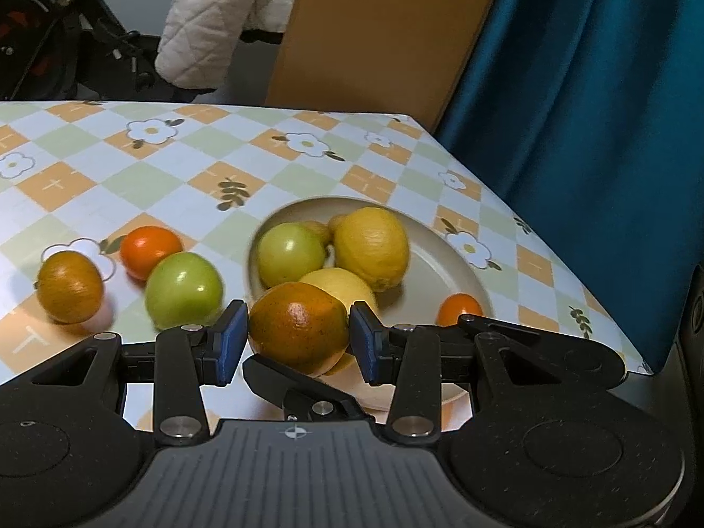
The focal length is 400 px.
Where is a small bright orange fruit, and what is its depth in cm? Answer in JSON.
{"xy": [149, 251], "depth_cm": 23.4}
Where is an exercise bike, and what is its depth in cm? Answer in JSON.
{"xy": [41, 17], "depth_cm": 86.2}
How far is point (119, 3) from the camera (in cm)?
111.9
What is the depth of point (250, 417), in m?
0.200
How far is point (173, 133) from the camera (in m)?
0.406
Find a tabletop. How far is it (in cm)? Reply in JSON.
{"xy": [41, 177], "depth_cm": 29.6}
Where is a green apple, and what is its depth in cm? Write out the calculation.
Location: (289, 254)
Edges: (255, 262), (321, 243)
Apparent span = sqrt((321 - 255)**2 + (262 - 243)**2) = 69 px
Physical span ~ 4.4 cm
Distance = focal length * physical span / apparent span = 400 * 4.4 / 69 = 25.5 cm
